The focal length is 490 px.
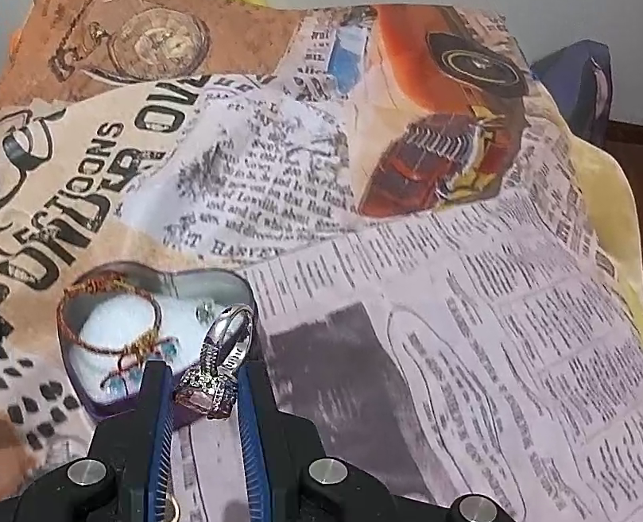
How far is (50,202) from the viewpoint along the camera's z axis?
315 mm

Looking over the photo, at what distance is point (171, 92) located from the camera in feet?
1.244

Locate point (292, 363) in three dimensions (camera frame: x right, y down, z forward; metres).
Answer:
(-0.014, 0.050, 0.238)

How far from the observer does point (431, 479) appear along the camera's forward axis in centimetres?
18.7

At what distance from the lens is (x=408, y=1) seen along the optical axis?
1.276m

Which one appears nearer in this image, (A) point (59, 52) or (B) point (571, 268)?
(B) point (571, 268)

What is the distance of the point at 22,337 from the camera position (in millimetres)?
229

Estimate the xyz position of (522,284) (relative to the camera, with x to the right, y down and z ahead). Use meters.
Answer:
(0.122, 0.013, 0.276)

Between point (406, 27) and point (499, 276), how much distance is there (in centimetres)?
50.1

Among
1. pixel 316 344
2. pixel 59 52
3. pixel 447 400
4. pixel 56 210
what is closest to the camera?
pixel 447 400

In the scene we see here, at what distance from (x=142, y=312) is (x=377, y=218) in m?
0.168

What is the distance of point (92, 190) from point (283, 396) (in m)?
0.218

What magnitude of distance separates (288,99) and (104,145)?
0.152 meters

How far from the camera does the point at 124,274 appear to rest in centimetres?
25.2

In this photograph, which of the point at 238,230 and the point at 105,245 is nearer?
the point at 105,245

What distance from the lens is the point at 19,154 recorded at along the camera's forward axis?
0.345 meters

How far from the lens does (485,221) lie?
0.319 m

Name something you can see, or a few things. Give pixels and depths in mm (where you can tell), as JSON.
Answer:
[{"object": "purple heart-shaped tin", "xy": [70, 316], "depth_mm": 221}, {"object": "silver stone-set ring", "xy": [225, 357]}, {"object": "red-gold bracelet", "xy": [125, 329]}]
